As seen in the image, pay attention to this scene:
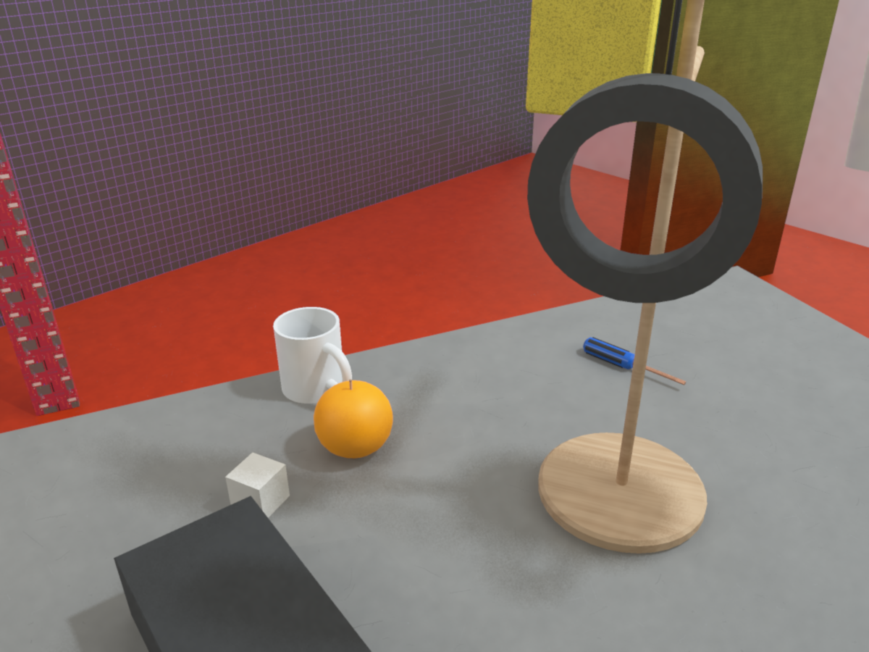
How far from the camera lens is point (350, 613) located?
0.559 metres

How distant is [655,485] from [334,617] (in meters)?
0.312

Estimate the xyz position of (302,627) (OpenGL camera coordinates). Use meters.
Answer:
(-0.083, -0.190, -0.477)

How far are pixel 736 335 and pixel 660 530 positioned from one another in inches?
14.66

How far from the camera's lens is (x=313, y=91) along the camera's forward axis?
3.396 metres

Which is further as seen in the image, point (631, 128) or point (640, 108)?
point (631, 128)

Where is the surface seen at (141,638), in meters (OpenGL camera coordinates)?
(-0.210, -0.224, -0.542)

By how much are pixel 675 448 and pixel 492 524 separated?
0.206m

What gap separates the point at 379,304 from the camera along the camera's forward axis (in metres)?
2.955

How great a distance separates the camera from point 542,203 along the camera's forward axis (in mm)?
379

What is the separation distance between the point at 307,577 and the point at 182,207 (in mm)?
2896

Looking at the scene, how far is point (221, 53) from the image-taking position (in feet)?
9.947

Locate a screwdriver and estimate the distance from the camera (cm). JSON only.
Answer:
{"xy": [618, 356], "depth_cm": 83.3}

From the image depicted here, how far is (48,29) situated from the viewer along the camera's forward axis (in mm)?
2576

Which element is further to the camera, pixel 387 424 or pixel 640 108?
pixel 387 424

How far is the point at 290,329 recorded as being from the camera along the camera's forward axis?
0.805 metres

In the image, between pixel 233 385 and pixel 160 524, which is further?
pixel 233 385

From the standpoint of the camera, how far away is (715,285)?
1012 mm
